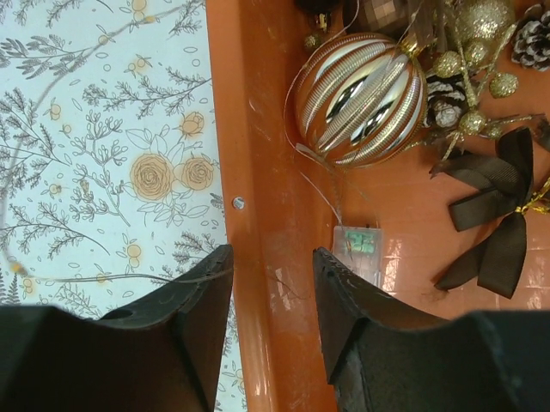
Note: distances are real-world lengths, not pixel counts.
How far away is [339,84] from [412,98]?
0.04 m

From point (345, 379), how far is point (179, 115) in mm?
239

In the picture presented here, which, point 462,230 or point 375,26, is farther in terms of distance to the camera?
point 462,230

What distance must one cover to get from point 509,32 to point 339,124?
107 millimetres

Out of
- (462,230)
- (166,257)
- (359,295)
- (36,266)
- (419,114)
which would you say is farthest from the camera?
(36,266)

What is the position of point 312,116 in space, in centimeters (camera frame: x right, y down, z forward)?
(1.9, -5.0, 17.9)

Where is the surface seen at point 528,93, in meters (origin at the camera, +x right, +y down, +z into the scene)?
(0.162, -0.074, 0.212)

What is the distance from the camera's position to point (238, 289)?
155mm

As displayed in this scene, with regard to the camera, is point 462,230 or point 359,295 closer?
point 359,295

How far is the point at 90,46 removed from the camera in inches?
10.94

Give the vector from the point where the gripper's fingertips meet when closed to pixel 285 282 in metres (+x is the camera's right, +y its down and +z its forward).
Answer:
(0.007, 0.020, 0.028)

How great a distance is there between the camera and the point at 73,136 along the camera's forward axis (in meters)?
0.29

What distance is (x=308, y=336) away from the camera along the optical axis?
0.668ft

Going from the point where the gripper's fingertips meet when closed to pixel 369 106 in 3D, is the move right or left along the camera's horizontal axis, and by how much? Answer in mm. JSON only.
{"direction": "right", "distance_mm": 49}

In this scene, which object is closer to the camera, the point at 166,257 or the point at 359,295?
the point at 359,295

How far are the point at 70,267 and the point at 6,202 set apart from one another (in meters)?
0.09

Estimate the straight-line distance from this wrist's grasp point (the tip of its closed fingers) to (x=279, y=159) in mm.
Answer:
57

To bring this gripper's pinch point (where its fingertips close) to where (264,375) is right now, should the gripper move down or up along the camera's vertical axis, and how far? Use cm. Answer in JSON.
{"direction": "down", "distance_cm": 5.9}

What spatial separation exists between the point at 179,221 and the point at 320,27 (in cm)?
17.9

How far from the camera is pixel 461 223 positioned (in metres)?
0.22

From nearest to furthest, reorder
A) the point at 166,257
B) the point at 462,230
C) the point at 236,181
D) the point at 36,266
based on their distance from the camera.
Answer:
1. the point at 236,181
2. the point at 462,230
3. the point at 166,257
4. the point at 36,266

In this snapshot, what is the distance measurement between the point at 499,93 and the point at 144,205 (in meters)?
0.26

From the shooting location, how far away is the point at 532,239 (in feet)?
0.72

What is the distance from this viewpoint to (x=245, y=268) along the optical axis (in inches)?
6.06

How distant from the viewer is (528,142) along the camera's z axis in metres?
0.20

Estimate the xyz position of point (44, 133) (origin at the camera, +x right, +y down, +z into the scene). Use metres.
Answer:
(-0.205, -0.067, 0.293)

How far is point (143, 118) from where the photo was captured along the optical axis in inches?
10.77
